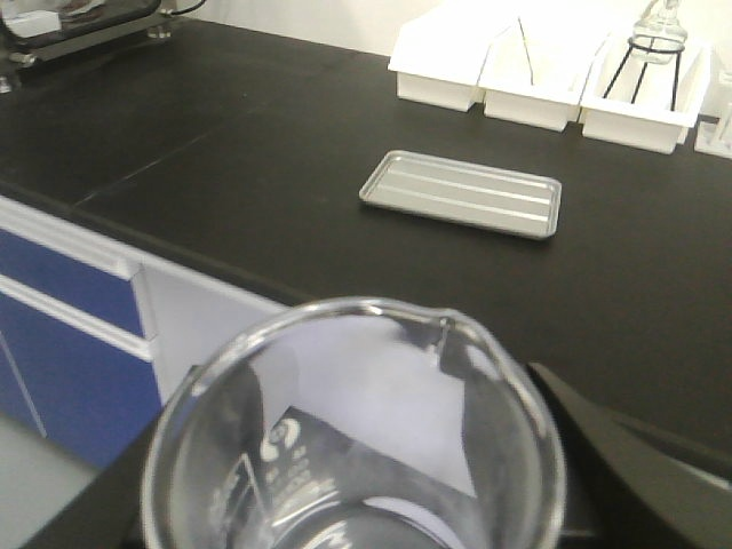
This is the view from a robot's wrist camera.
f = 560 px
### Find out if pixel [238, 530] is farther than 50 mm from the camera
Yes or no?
yes

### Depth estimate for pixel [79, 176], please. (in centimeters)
73.2

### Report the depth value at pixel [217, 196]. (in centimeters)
70.4

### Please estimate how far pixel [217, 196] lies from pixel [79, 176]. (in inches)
7.4

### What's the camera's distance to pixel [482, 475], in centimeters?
10.8

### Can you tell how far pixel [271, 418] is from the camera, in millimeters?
112

